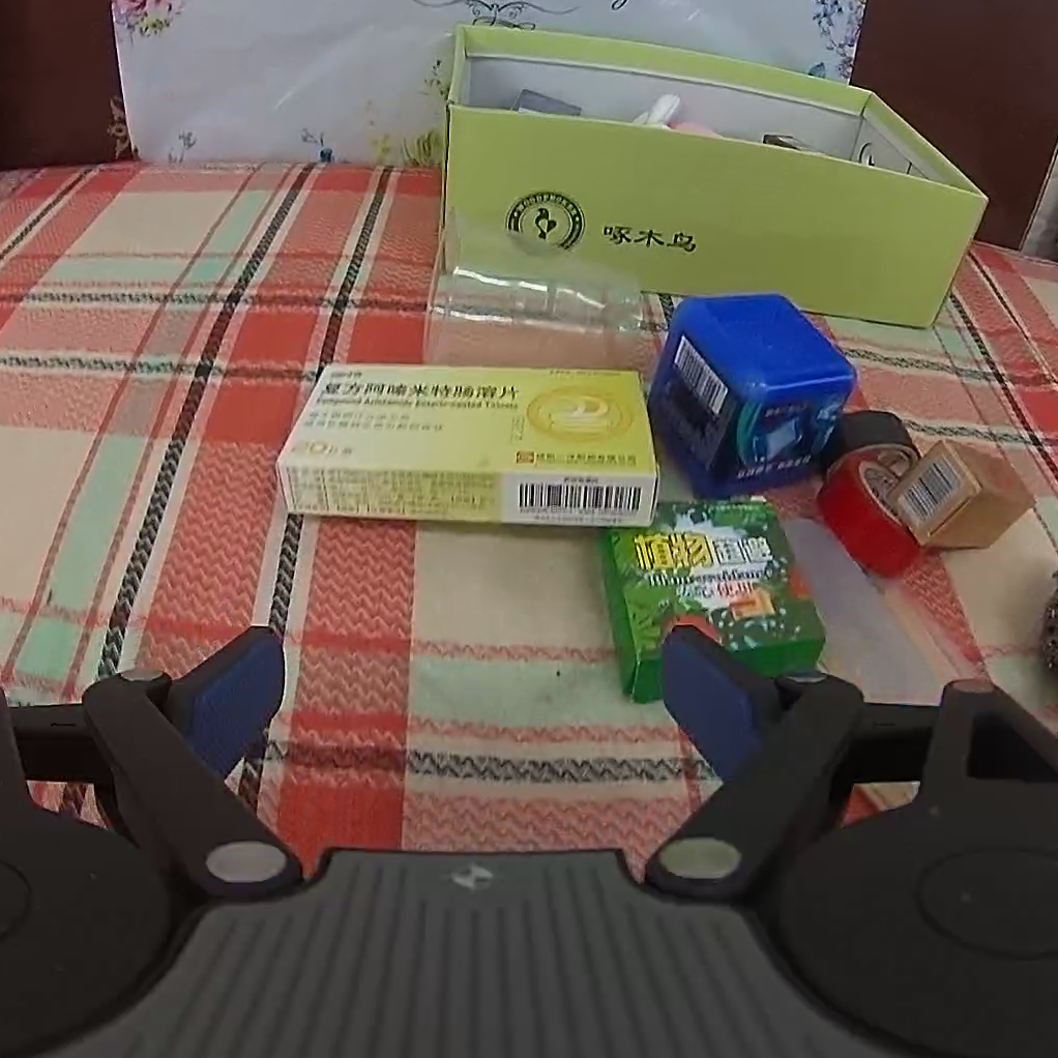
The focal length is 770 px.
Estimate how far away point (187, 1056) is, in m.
0.036
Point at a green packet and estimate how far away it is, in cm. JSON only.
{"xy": [709, 593], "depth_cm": 21.9}
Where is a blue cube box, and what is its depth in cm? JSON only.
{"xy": [750, 393], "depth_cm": 23.8}
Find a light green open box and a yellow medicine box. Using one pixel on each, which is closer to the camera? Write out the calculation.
Light green open box: at (709, 204), depth: about 33.2 cm
Yellow medicine box: at (472, 459), depth: about 23.7 cm
Comparison: 23.7 < 33.2
Closer to the camera: yellow medicine box
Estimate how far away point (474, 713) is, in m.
0.208
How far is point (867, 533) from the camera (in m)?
0.242
